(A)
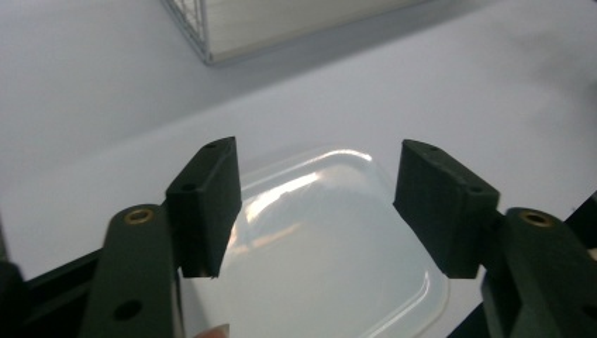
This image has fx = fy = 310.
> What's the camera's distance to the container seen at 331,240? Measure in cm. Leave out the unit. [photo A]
23
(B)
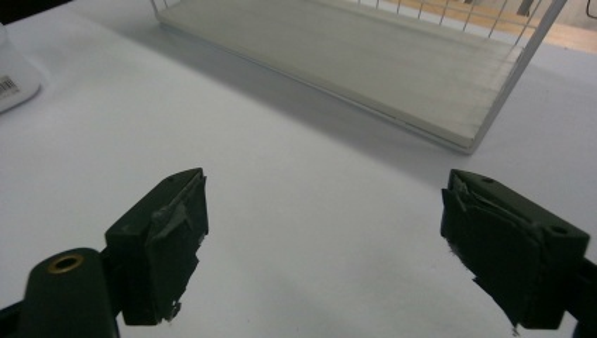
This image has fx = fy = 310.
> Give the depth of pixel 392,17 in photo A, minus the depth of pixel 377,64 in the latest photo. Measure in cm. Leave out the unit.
9
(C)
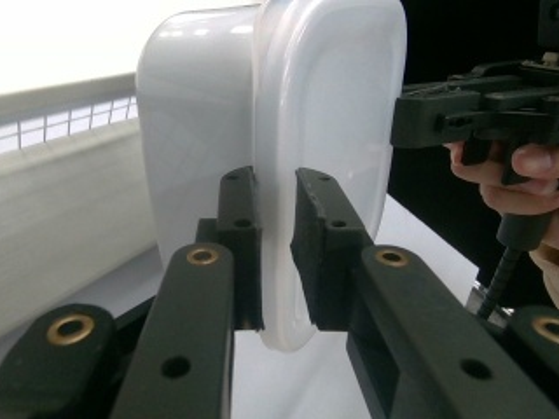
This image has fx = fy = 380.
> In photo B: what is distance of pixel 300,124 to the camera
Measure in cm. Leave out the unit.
27
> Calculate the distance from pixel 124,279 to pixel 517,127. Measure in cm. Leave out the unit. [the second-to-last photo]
29
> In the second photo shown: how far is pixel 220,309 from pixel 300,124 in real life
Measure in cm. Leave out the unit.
16
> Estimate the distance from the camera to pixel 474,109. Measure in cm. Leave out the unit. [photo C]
20
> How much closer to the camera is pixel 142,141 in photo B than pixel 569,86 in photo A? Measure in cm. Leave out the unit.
12
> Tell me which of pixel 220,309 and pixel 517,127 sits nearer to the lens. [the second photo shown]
pixel 220,309
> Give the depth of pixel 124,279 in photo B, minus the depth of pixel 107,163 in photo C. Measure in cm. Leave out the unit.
-31
